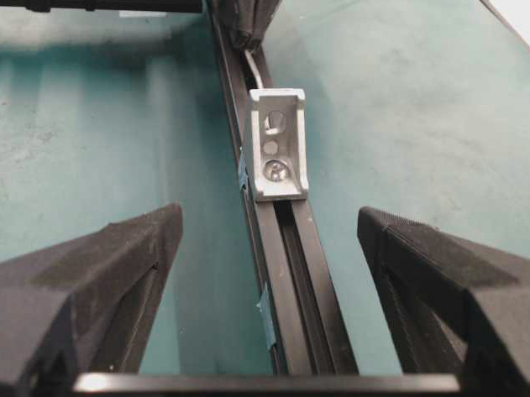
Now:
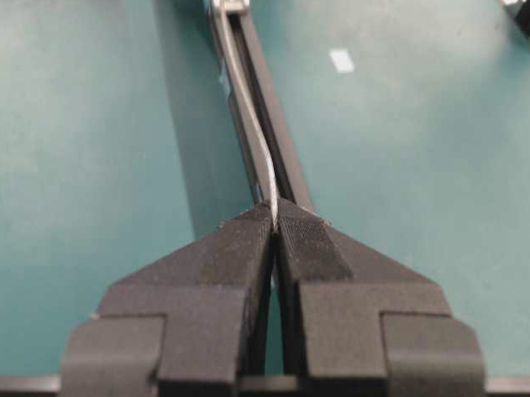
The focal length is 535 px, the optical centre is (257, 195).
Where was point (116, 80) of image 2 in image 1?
hidden
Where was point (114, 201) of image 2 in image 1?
out of view
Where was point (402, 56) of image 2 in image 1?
[521, 252]
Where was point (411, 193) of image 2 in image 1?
out of view
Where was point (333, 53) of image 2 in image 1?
hidden
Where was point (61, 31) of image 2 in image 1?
[32, 203]
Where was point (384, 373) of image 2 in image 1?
moved
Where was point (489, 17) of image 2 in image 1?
out of view
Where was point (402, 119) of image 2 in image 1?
out of view
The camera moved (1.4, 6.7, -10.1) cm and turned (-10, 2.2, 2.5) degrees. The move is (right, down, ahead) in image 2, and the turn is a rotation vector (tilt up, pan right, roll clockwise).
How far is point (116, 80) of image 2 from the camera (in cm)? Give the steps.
Match in image 1: hidden, so can't triangulate
Depth ≈ 29.6 cm
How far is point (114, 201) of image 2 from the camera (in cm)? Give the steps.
Match in image 1: out of view, so can't triangulate
Depth ≈ 25.3 cm
